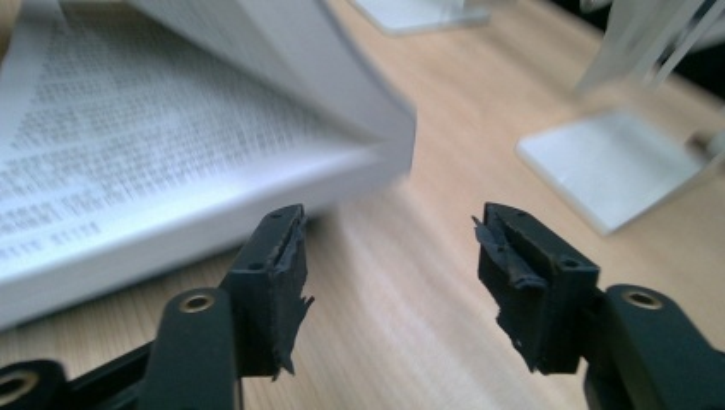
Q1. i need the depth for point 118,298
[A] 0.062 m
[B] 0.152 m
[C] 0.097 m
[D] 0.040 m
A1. [B]

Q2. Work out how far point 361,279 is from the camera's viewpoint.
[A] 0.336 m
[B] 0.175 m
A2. [B]

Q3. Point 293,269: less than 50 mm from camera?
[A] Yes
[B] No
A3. [B]

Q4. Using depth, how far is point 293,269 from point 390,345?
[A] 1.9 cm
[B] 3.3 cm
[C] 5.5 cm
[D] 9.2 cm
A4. [D]

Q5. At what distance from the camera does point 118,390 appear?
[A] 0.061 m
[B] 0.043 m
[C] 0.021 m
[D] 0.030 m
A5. [A]

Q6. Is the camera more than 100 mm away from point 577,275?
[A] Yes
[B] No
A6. [B]

